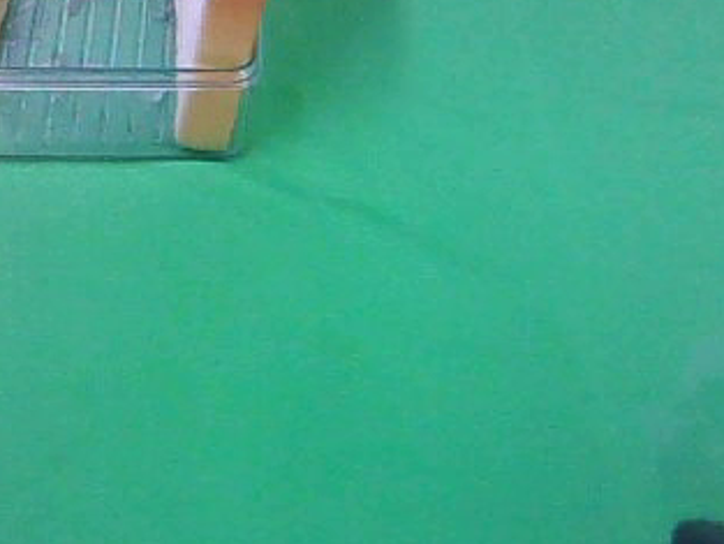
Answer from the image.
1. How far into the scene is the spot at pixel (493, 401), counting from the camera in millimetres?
378 mm
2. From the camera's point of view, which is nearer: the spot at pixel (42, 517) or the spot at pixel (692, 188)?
the spot at pixel (42, 517)
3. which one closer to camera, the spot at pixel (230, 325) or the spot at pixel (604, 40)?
the spot at pixel (230, 325)
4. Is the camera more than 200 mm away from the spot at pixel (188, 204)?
yes
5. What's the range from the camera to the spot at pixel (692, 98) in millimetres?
465 mm
